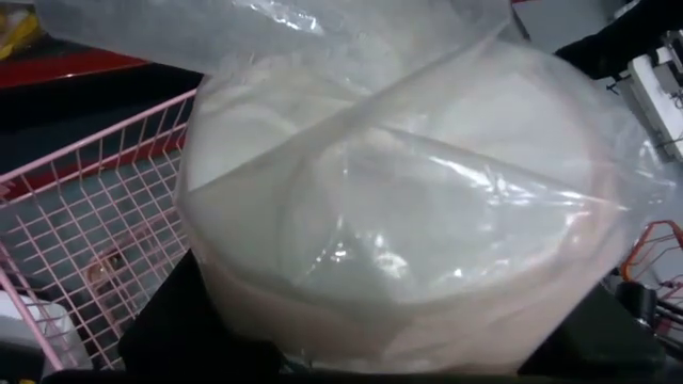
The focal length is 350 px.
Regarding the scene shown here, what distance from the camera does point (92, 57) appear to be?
0.645 meters

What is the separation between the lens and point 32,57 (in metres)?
0.590

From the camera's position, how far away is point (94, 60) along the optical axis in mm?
649
